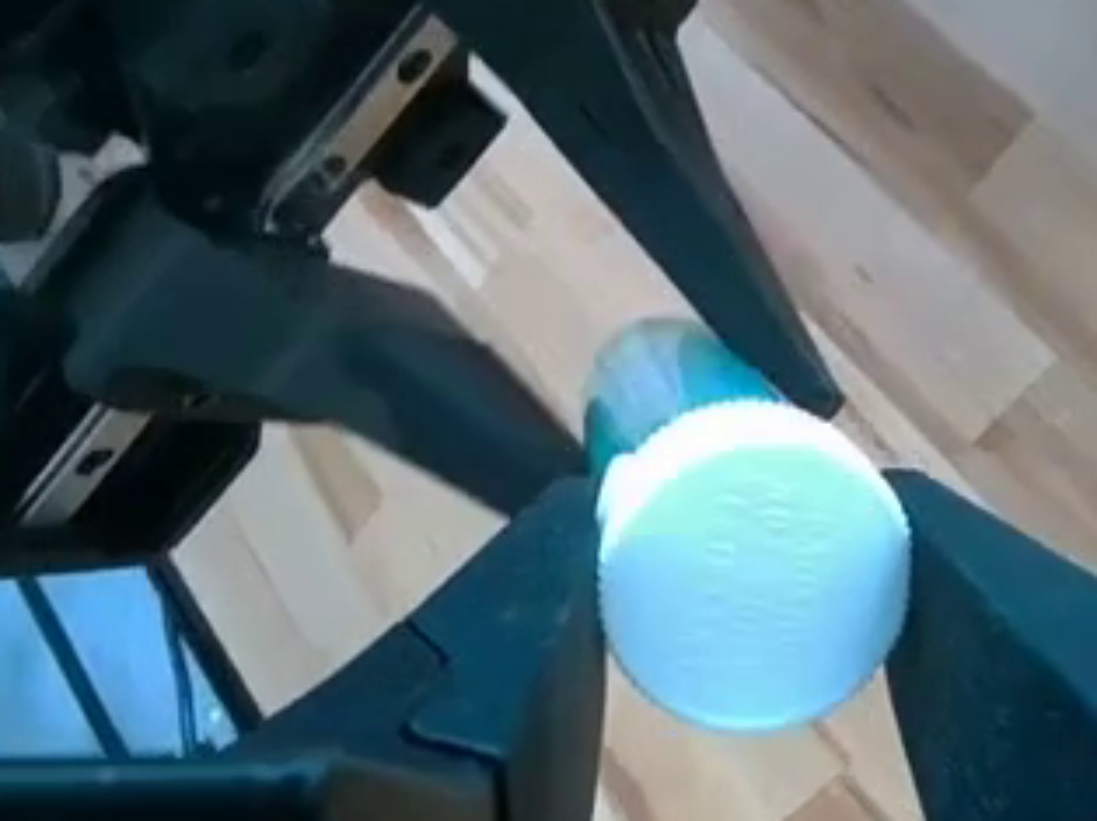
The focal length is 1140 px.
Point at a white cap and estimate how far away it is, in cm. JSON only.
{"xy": [749, 504], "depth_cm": 9.1}
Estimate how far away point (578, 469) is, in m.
0.158
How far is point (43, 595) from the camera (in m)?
2.125
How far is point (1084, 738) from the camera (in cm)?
6.4
